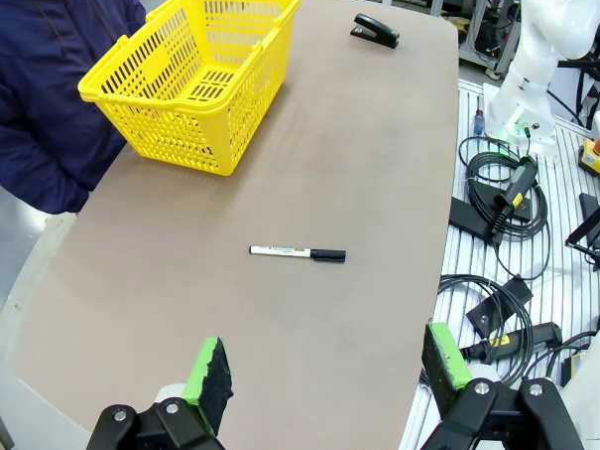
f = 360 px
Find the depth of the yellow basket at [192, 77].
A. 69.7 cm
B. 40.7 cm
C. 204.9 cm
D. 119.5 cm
A
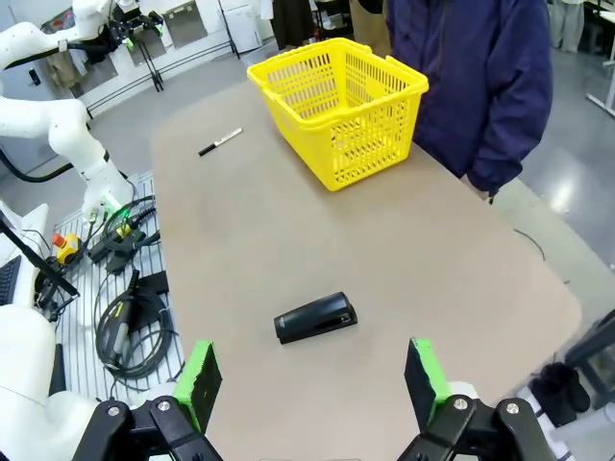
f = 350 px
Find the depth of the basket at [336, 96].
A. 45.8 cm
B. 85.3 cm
B
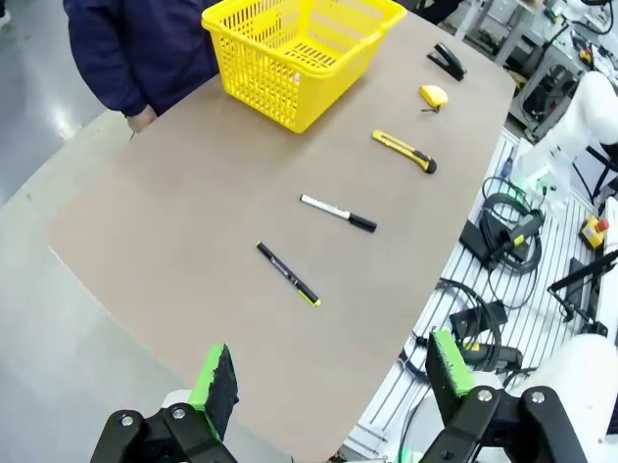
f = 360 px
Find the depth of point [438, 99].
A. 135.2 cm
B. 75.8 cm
B
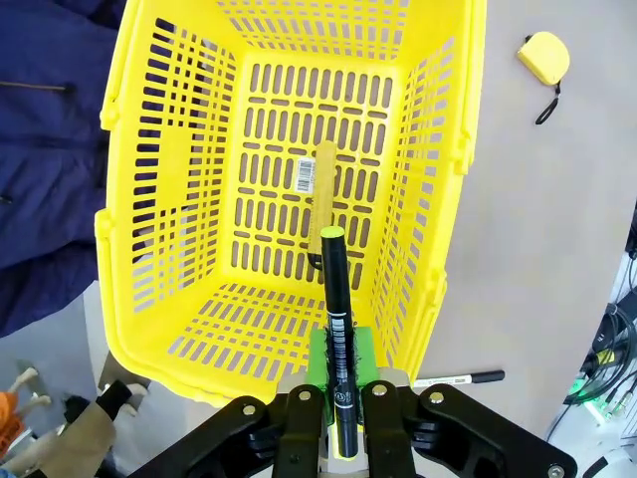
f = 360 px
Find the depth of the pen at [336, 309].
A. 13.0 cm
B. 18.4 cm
A
